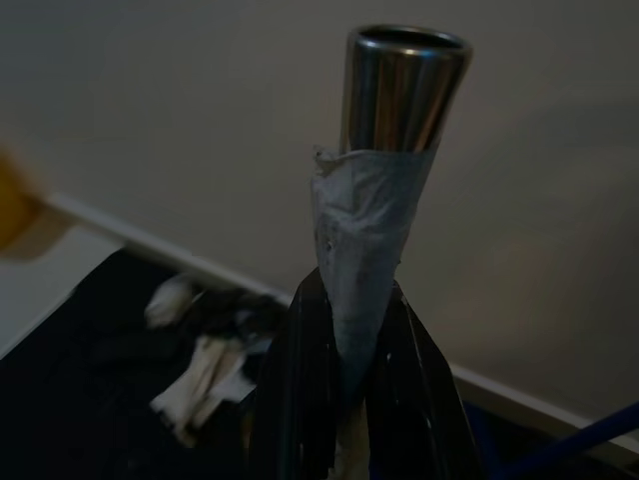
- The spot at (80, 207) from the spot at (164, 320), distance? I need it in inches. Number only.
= 14.0
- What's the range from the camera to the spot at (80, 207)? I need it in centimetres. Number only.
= 89.6
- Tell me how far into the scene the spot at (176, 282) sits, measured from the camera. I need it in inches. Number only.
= 32.7
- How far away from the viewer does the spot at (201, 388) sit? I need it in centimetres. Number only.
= 69.9
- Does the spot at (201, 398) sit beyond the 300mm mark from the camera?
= yes
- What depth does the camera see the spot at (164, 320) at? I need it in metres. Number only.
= 0.775
